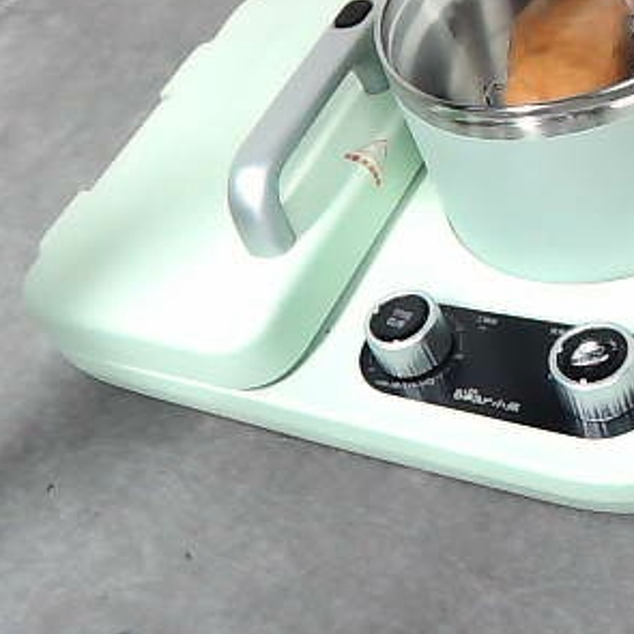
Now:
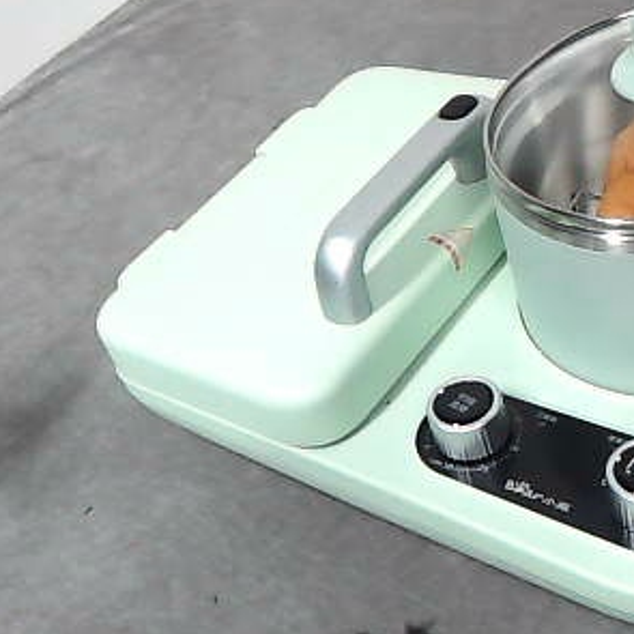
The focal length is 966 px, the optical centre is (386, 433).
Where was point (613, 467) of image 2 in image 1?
[556, 359]
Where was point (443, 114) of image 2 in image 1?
[338, 24]
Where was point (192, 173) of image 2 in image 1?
[105, 131]
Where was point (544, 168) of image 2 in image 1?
[450, 66]
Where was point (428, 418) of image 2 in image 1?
[368, 339]
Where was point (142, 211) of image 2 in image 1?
[61, 179]
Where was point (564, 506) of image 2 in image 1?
[513, 406]
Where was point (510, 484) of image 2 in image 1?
[458, 393]
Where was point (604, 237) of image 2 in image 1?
[516, 126]
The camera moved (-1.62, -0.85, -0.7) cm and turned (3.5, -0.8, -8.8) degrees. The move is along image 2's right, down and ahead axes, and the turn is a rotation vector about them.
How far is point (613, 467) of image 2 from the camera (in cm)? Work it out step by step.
Same point in image 1: (556, 359)
Lens distortion: small
Without the rotation = (556, 359) rotated by (-3.5, 0.8, 8.8) degrees = (574, 446)
Parallax in x = 574 - 613 = -39 px
Pixels from centre = 574 - 386 = 188 px
Depth = (focal length × move right - pixels from centre × move ahead) / parallax = (966 × (-1.62) - 188 × (-0.7)) / (-39) = (-1564.92 - (-131.6)) / (-39) = -1433.32 / (-39) = 36.8 cm
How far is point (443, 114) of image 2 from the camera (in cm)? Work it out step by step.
Same point in image 1: (338, 24)
Lens distortion: small
Without the rotation = (338, 24) rotated by (-3.5, 0.8, 8.8) degrees = (410, 90)
Parallax in x = 410 - 443 = -33 px
Pixels from centre = 410 - 386 = 24 px
Depth = (focal length × move right - pixels from centre × move ahead) / parallax = (966 × (-1.62) - 24 × (-0.7)) / (-33) = (-1564.92 - (-16.8)) / (-33) = -1548.12 / (-33) = 46.9 cm
